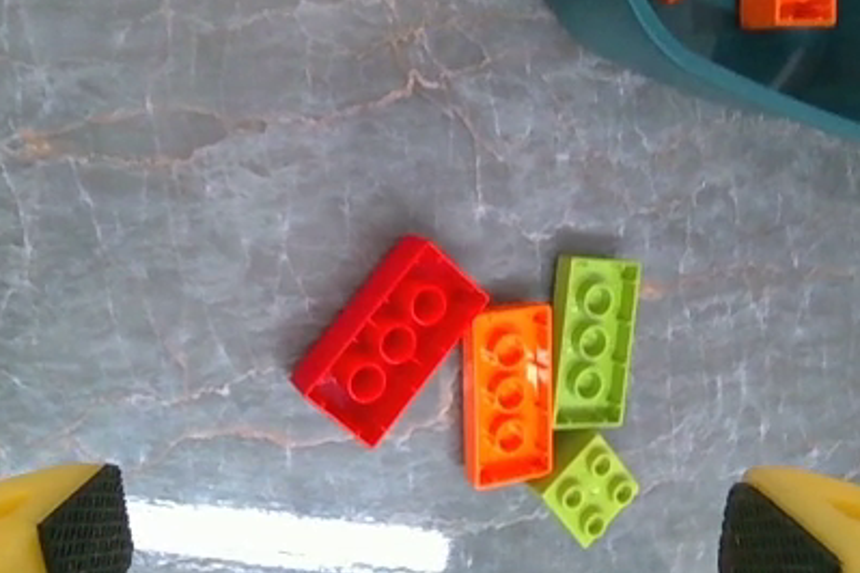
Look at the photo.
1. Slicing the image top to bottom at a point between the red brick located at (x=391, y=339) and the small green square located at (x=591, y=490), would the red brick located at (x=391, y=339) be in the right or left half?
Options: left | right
left
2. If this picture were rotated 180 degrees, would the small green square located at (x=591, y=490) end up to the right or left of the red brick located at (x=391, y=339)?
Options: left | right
left
